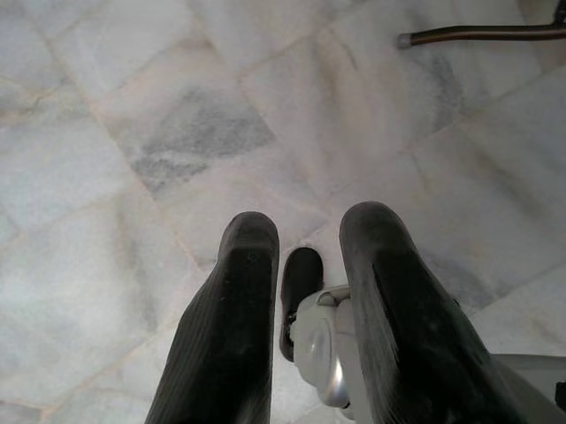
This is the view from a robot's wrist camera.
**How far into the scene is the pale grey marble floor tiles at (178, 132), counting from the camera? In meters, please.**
0.661 m

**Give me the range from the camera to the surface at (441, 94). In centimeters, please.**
68.0 cm

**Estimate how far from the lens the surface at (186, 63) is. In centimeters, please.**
67.0 cm

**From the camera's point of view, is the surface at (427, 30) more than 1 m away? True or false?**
false

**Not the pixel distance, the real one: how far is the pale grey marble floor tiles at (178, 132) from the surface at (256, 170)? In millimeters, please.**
160 mm

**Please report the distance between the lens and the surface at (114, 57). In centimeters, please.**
66.9 cm

